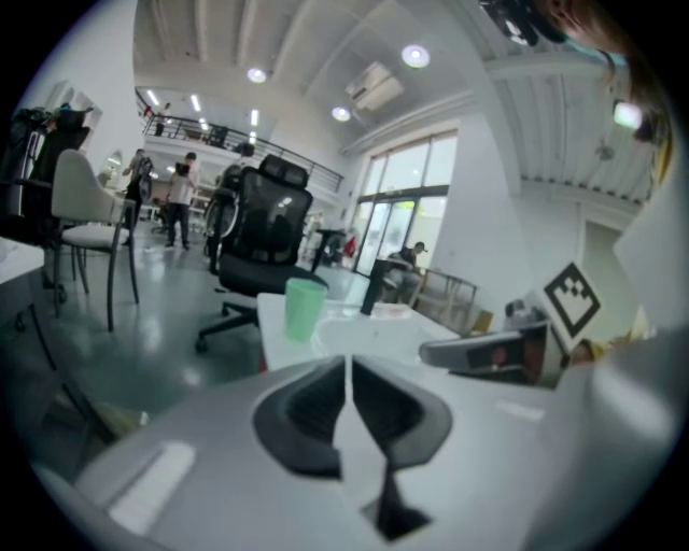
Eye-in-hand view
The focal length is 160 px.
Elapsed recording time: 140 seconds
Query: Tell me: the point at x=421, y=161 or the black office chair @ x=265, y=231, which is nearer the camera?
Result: black office chair @ x=265, y=231
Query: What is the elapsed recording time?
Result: 140 seconds
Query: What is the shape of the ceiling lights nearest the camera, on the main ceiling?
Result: Round
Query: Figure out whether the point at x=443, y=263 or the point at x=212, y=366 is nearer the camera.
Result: point at x=212, y=366
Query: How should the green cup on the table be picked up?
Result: Grip it gently around its sides and keep it upright in case it contains anything.
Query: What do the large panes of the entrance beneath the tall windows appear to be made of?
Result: Clear glass
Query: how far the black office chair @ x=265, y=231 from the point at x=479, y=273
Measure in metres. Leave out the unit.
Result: 2.90
